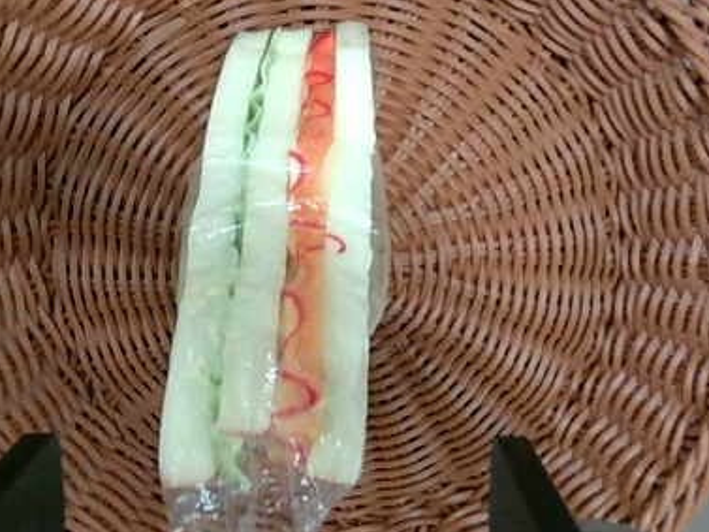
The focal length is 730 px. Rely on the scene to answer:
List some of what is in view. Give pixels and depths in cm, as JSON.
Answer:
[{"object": "round reddish-brown basket", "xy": [576, 130], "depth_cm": 26.9}, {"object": "sandwich", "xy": [275, 264], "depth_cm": 18.9}]

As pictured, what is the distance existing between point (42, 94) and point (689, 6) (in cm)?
21.5

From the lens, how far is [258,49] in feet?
0.761

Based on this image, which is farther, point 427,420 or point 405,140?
point 427,420

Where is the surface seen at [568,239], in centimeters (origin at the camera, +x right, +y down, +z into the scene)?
(8.0, -1.0, 27.7)

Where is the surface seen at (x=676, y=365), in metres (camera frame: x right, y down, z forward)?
(0.113, 0.035, 0.261)

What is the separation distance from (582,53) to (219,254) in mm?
151

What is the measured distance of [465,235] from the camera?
277 millimetres

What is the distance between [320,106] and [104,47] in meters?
0.094

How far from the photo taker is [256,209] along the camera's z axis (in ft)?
0.647

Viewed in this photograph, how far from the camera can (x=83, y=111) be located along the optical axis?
26.4 centimetres

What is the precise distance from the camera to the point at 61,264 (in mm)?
274

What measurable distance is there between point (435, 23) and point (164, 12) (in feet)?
0.322

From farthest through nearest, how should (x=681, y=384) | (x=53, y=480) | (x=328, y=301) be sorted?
(x=681, y=384) → (x=328, y=301) → (x=53, y=480)

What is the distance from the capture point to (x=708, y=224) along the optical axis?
0.246 m

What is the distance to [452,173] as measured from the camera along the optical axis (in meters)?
0.271

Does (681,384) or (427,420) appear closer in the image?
(681,384)

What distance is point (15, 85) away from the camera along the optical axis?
239 mm
